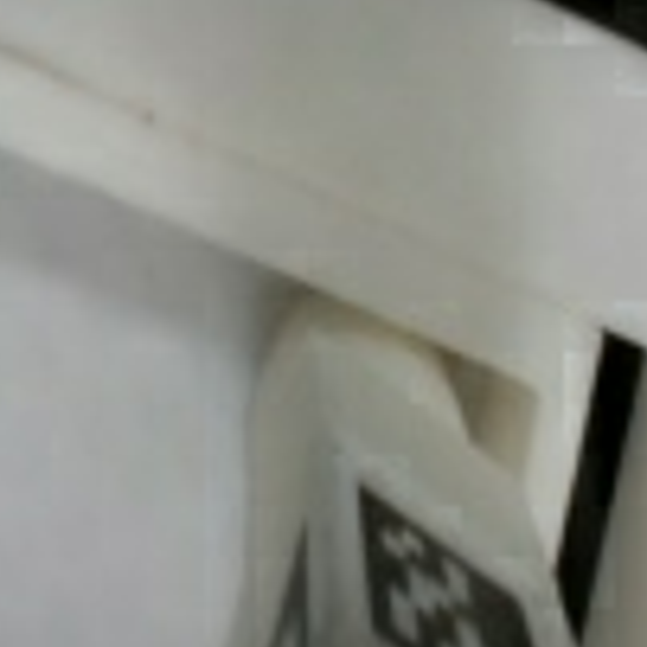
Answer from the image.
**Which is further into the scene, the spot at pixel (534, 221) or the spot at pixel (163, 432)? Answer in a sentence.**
The spot at pixel (163, 432), it's more distant.

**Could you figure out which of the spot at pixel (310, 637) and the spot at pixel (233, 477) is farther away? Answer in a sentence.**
The spot at pixel (233, 477) is the more distant one.

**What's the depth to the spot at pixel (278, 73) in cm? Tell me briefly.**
Roughly 12.8 cm from the viewpoint.

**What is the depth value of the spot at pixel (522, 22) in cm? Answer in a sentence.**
I'd estimate 12.8 cm.

